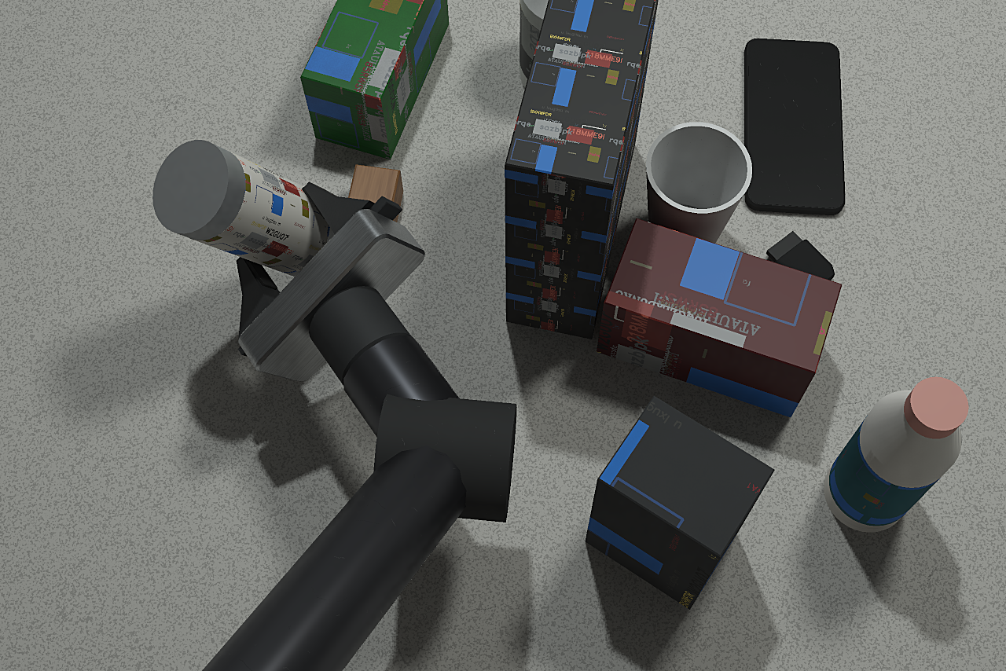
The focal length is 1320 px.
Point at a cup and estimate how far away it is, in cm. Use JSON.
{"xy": [696, 178], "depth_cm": 88.3}
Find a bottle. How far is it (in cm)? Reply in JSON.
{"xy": [238, 207], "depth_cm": 73.4}
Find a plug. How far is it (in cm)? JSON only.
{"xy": [801, 256], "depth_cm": 88.2}
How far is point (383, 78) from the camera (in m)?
0.867
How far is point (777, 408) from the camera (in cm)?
84.3
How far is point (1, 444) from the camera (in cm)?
84.6
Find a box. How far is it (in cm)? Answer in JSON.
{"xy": [717, 317], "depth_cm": 79.5}
